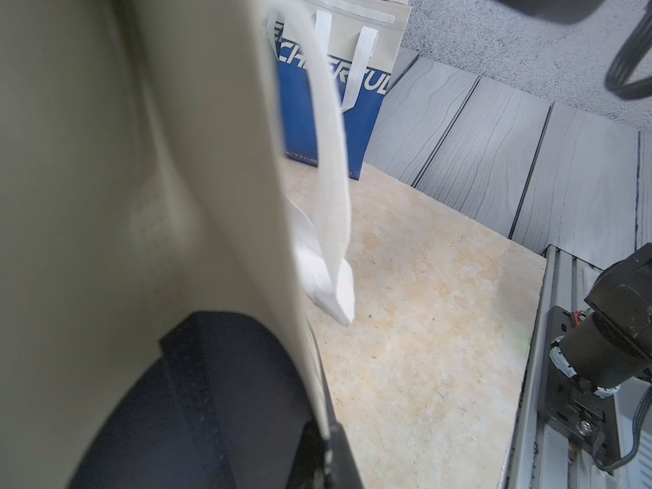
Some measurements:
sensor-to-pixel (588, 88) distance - 50.0 centimeters
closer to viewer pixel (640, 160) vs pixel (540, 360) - pixel (540, 360)
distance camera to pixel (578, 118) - 52.0 centimeters
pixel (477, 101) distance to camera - 59.1 centimeters
